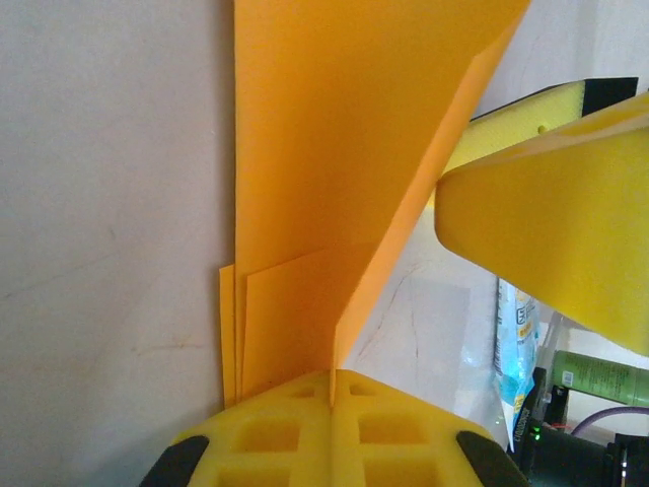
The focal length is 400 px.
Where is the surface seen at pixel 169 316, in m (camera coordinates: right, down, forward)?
(-0.026, 0.012, 0.067)

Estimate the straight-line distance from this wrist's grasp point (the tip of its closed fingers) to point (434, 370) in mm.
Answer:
92

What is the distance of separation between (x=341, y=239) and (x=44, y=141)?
2.00 inches

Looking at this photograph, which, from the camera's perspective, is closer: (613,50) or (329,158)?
(329,158)

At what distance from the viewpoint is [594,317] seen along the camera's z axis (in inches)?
2.48

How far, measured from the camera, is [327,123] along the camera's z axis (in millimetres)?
74

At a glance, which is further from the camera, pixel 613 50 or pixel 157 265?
pixel 613 50

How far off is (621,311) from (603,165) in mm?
22

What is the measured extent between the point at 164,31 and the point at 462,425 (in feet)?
0.258

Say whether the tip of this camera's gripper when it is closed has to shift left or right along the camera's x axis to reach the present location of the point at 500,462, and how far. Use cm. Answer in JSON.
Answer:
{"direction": "right", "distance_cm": 2.3}

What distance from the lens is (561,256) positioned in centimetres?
6.5

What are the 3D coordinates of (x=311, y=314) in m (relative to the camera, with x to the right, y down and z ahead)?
(-0.003, 0.015, 0.084)

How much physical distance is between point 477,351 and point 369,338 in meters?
0.128

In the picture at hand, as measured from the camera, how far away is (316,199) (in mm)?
78

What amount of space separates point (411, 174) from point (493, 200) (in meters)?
0.015

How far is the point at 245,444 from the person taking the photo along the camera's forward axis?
0.216ft

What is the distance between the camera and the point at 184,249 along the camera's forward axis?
6.8cm

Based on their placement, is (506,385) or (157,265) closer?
(157,265)

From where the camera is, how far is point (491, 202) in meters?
0.072

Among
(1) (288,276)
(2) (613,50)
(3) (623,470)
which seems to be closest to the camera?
(1) (288,276)

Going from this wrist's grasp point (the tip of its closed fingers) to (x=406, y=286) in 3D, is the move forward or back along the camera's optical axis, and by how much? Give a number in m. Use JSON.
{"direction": "forward", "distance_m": 0.046}

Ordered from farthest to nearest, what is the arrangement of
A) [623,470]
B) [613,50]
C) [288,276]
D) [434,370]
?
[613,50]
[623,470]
[434,370]
[288,276]

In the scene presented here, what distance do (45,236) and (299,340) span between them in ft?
0.166

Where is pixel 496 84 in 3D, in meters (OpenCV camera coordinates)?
(0.089, -0.082, 0.206)

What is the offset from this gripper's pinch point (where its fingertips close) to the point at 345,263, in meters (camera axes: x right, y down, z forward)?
(0.003, -0.031, -0.012)

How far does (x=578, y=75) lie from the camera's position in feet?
1.418

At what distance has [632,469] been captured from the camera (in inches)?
12.15
